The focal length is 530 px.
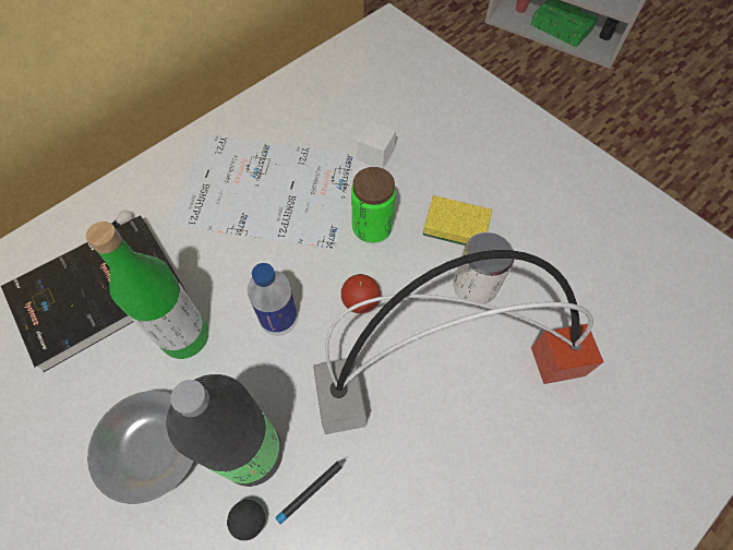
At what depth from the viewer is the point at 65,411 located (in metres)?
0.76

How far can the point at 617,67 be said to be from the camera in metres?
2.25

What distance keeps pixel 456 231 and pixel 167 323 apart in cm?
47.3

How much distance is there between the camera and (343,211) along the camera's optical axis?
932 millimetres

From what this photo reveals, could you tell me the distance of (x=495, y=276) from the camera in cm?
75.8

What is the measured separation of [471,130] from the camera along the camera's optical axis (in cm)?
102.2

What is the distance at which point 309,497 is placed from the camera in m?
0.71

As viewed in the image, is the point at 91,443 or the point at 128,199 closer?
the point at 91,443

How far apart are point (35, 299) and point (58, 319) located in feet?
0.18

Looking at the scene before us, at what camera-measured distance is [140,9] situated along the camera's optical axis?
0.90 metres

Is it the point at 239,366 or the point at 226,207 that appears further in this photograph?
the point at 226,207

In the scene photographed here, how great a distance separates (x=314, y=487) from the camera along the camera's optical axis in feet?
2.33

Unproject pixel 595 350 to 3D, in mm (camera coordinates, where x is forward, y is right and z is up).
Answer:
(740, 320, -106)

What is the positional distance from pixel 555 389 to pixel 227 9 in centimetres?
91.6

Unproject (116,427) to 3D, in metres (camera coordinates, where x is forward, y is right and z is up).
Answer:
(0.739, -0.353, -0.215)

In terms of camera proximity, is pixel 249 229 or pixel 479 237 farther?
pixel 249 229

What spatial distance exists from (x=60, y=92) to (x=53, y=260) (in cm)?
29.7

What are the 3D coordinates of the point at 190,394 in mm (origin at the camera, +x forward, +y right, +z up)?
(466, -156, -106)

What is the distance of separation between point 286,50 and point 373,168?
0.56 m

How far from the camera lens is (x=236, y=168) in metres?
0.97

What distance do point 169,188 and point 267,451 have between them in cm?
54.2
